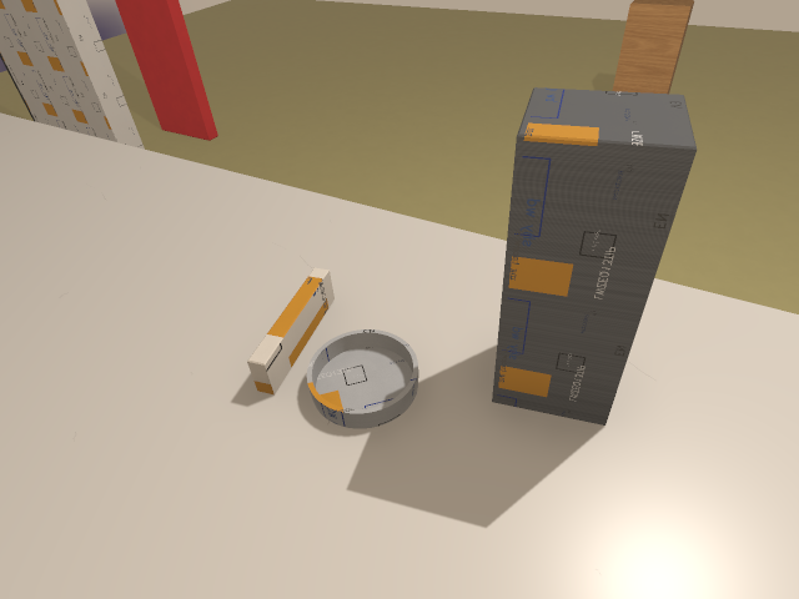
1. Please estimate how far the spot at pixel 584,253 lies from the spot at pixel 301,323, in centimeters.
about 20 centimetres
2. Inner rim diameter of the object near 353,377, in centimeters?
about 7 centimetres
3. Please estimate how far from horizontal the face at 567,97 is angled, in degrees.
about 0 degrees
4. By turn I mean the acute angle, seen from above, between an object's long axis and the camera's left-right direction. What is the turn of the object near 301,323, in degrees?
about 72 degrees
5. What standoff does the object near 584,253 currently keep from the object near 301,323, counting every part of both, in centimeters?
about 14 centimetres
